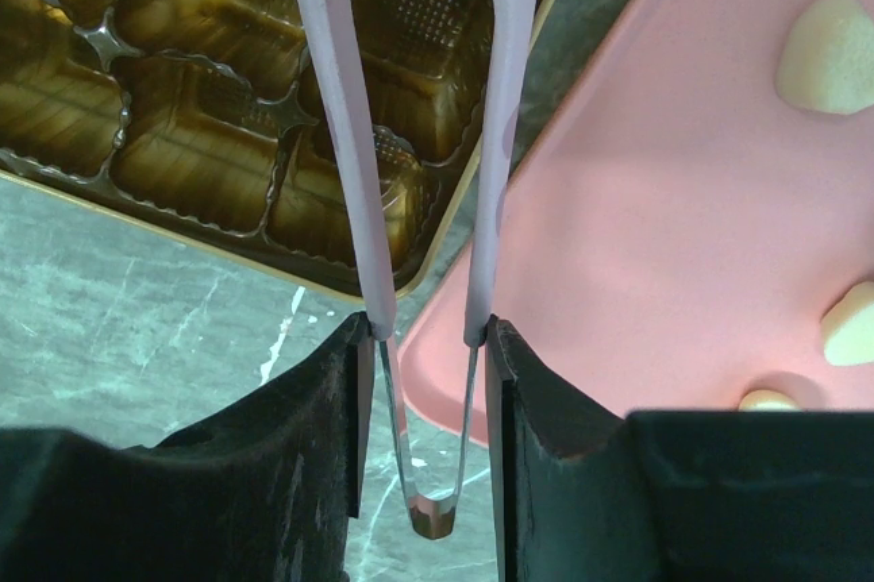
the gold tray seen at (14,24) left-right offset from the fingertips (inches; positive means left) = +4.7
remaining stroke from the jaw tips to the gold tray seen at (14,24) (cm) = 7.2
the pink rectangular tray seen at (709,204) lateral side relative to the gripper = right
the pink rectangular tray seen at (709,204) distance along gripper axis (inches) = 2.6
